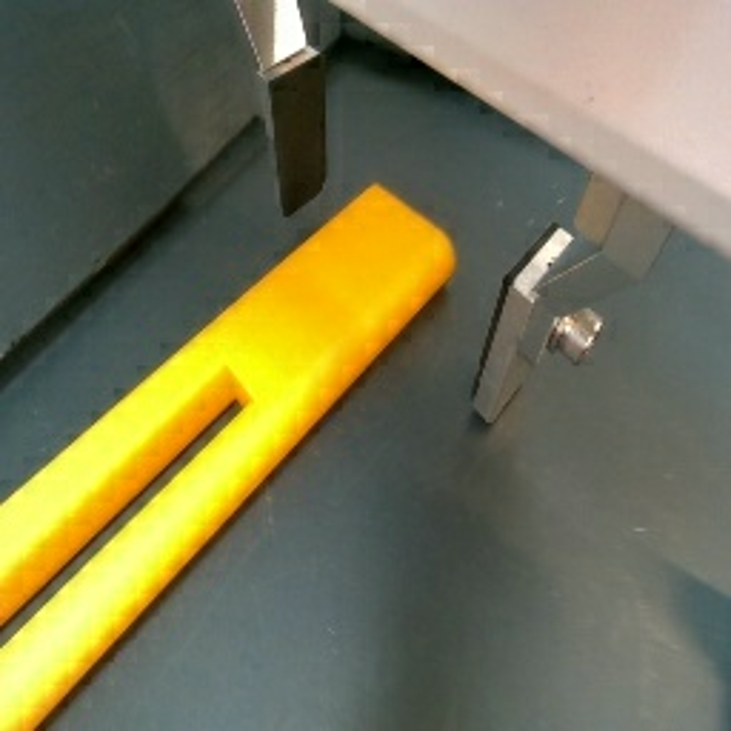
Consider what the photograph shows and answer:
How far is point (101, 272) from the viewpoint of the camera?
167mm

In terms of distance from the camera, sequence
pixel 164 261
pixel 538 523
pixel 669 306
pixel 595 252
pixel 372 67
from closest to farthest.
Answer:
pixel 595 252
pixel 538 523
pixel 669 306
pixel 164 261
pixel 372 67

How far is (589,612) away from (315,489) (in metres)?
0.072

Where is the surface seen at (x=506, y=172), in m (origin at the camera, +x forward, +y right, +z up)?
(0.189, 0.063, 0.062)

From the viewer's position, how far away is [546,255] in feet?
0.358

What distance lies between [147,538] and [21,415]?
7.0cm

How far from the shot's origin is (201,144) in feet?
0.615

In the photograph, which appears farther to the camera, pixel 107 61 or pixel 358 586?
pixel 107 61

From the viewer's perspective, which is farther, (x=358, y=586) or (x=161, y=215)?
(x=161, y=215)

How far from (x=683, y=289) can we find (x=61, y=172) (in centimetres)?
22.0

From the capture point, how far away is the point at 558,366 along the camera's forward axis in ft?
0.460

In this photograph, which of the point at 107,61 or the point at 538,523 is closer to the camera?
the point at 538,523

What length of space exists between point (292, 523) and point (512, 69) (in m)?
0.094

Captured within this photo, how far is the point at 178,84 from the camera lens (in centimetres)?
18.3

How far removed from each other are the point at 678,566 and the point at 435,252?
0.302 feet

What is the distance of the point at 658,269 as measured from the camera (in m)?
0.158

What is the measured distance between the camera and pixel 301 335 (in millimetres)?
131

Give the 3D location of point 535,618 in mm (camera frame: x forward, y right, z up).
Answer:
(106, 42, -45)

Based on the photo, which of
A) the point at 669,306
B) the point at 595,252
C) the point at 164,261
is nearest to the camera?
the point at 595,252

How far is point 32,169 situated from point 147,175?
0.037 metres

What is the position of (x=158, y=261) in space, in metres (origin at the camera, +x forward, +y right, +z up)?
(0.174, -0.078, 0.031)

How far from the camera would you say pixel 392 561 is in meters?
0.114

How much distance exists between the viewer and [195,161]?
0.609ft
